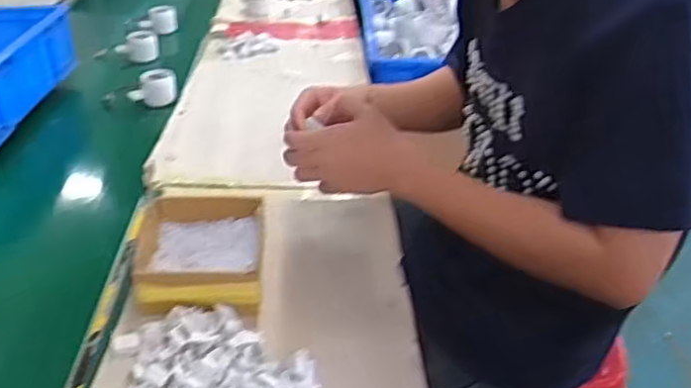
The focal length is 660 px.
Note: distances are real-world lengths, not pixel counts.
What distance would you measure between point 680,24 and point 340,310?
419 mm

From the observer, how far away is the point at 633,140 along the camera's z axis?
0.65m

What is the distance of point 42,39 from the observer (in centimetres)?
119.8

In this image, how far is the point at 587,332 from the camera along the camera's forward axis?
31.35 inches

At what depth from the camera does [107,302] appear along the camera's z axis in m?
0.73

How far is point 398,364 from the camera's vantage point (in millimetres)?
653

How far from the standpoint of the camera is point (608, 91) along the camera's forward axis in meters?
0.64

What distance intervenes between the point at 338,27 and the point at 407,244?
0.97m

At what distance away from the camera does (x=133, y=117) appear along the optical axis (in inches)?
49.57

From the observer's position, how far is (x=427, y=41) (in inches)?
60.13

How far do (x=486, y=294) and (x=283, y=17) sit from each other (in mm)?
1163

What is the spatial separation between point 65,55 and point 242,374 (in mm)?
925

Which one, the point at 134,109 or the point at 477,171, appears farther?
the point at 134,109

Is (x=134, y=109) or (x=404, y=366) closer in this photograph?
(x=404, y=366)

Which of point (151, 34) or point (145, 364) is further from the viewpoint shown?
point (151, 34)

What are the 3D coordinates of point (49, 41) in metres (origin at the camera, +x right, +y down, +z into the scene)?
(-0.558, -0.288, 1.219)

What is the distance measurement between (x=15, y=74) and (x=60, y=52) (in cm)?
17.7

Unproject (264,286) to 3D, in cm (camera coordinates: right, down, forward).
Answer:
(-9.6, 11.0, 77.2)

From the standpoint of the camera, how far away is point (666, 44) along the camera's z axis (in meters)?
0.57

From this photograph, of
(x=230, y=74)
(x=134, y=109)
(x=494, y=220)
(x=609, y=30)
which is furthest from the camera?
(x=230, y=74)

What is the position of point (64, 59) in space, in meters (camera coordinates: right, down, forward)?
(-0.552, -0.264, 1.274)

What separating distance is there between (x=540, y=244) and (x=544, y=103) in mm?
147

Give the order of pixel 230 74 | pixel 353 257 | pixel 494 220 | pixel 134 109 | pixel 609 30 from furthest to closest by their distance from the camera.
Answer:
pixel 230 74
pixel 134 109
pixel 353 257
pixel 494 220
pixel 609 30
